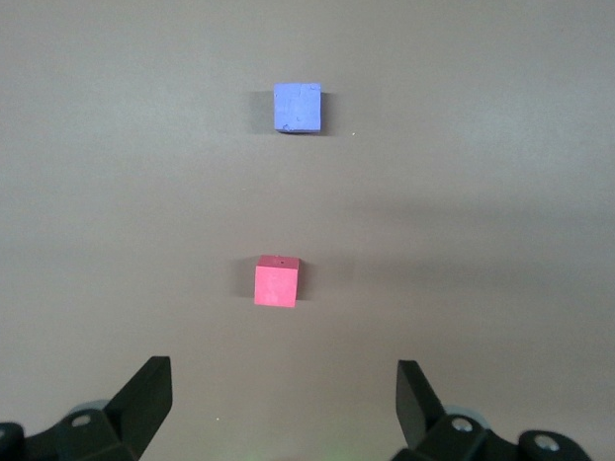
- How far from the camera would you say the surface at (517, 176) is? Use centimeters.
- 57 centimeters
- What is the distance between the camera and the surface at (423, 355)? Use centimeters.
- 63 centimeters
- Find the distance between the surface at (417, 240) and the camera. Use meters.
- 0.60 meters
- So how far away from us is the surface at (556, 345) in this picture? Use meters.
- 0.63 meters
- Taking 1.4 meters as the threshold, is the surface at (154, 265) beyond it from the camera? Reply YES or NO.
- NO
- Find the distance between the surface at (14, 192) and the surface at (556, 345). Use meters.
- 0.90 meters
